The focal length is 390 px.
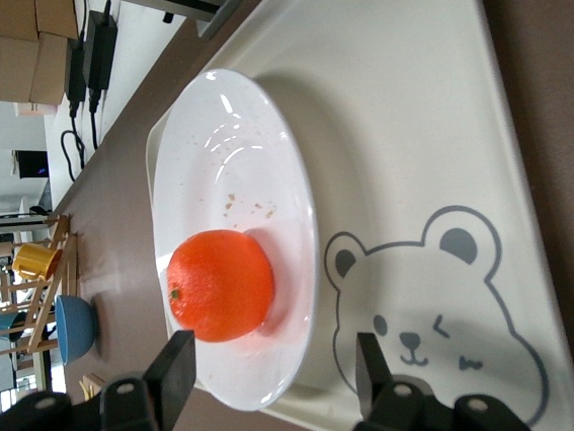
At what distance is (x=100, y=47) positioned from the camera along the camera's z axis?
1.945ft

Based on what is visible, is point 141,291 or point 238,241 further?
point 141,291

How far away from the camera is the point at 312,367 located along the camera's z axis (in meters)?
0.253

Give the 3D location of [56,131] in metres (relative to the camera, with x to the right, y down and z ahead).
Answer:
(-0.610, -0.223, 1.050)

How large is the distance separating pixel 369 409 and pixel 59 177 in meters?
1.150

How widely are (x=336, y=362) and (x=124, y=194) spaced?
45.1 centimetres

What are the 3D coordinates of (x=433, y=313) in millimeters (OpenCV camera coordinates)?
(68, 46, 179)

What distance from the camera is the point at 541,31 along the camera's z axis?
0.139 meters

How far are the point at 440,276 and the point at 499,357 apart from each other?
3.9 centimetres

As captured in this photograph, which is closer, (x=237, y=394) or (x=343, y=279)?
(x=343, y=279)

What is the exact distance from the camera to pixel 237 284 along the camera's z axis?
0.808ft

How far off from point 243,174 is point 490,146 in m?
0.190

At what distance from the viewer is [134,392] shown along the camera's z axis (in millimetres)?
113

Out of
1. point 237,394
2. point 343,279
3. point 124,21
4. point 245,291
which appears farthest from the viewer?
point 124,21

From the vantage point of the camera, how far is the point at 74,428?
106 millimetres

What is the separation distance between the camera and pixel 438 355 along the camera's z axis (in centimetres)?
17.9

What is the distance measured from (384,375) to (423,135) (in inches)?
4.28

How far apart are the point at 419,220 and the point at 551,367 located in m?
0.077

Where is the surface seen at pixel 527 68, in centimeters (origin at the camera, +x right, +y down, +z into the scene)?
(9.2, -5.6, 14.4)

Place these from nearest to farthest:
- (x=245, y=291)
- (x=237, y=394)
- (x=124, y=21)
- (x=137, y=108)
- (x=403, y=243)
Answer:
(x=403, y=243) → (x=245, y=291) → (x=237, y=394) → (x=137, y=108) → (x=124, y=21)

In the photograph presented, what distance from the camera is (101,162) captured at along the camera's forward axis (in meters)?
0.674

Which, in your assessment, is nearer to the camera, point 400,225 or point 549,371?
point 549,371

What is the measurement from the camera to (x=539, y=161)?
143 millimetres
